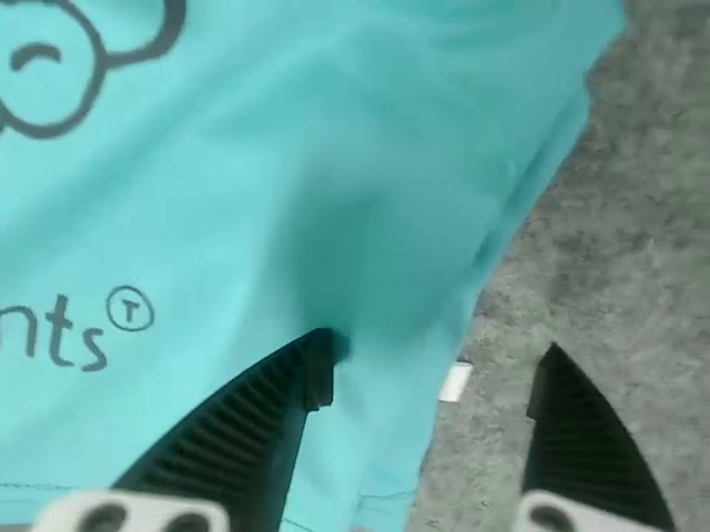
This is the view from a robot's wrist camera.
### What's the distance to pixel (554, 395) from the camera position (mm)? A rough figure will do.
Approximately 104 mm.

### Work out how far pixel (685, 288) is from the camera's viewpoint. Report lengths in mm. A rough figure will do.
Approximately 135 mm.

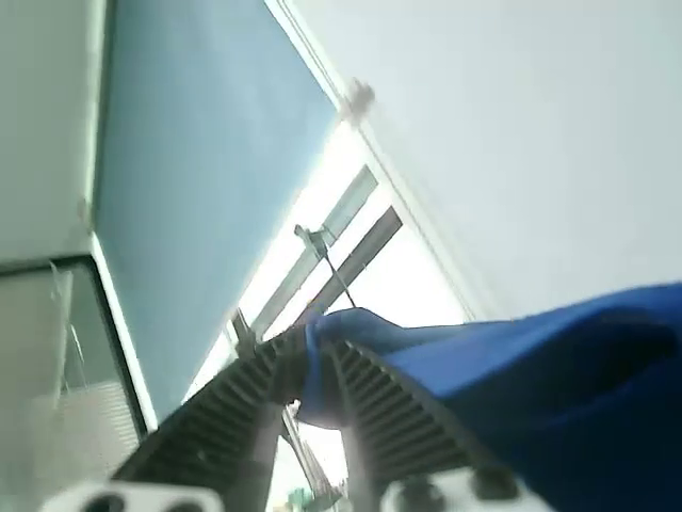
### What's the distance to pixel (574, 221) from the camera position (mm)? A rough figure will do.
Approximately 555 mm.

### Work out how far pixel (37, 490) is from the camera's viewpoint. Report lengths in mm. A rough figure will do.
Approximately 2193 mm.

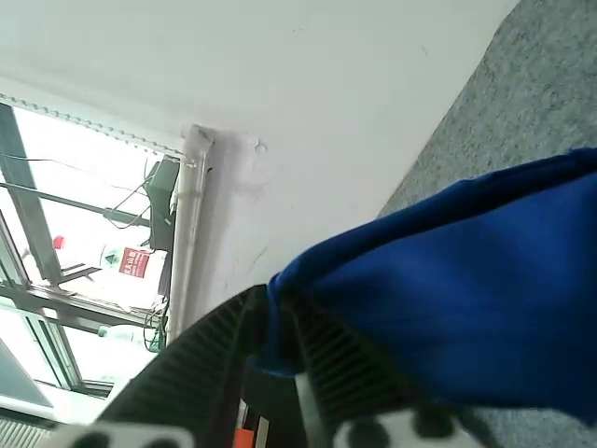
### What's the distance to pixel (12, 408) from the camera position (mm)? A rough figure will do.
Approximately 2205 mm.

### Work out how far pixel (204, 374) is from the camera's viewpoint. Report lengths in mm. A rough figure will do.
Approximately 92 mm.

